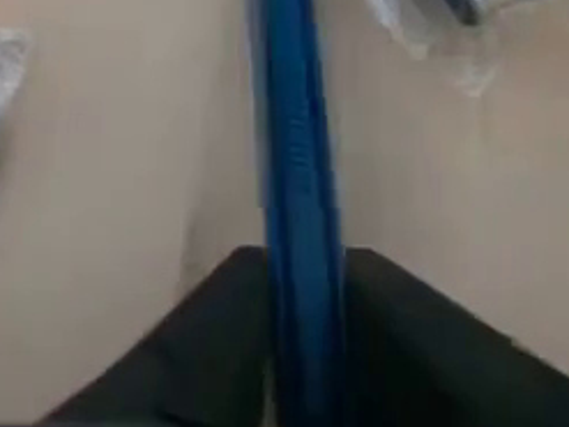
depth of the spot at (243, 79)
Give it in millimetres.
117
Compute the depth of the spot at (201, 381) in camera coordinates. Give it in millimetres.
68
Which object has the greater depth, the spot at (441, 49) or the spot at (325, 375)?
spot at (441, 49)
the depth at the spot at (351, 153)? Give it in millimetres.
114
